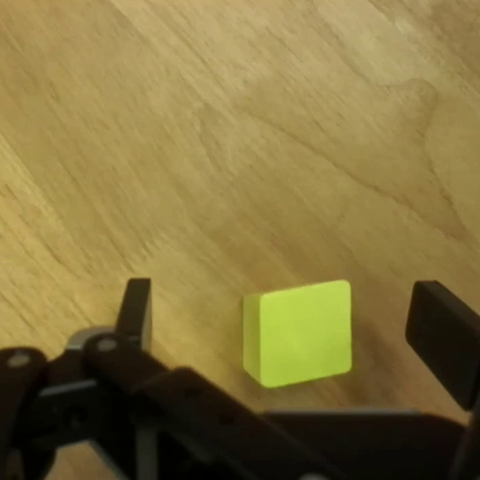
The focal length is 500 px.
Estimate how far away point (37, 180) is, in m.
0.188
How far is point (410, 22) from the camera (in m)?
0.202
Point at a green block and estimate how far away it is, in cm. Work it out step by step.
Position in the image: (297, 317)
Edges: (290, 289), (306, 380)
Size in the image = sqrt((306 - 290)^2 + (380 - 289)^2) = 92 px
True size: about 2.8 cm
Distance = focal length * true size / size in the image = 500 * 2.8 / 92 = 15.2 cm
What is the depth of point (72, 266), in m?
0.185
